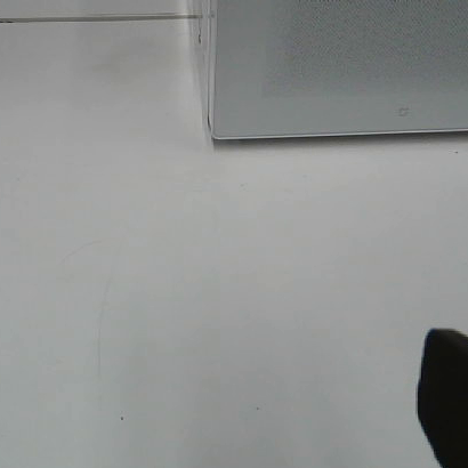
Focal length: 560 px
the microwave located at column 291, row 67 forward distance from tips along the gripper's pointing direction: 0.402 m
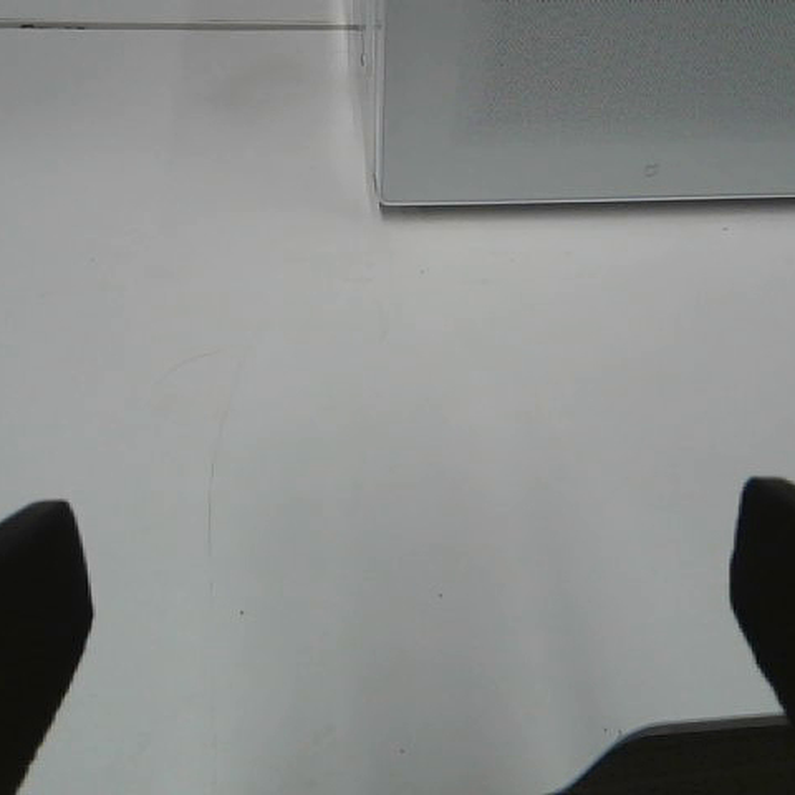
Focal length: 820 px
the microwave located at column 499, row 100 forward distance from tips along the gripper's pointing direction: 0.405 m
